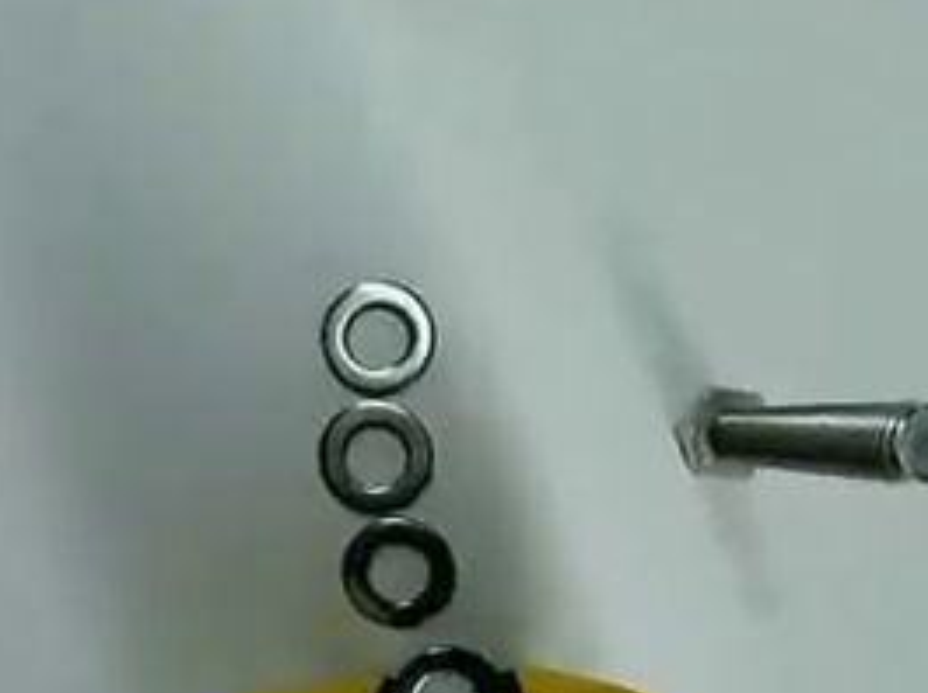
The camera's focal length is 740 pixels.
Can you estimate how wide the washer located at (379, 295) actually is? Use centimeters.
1.9 cm
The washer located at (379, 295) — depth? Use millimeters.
129 mm
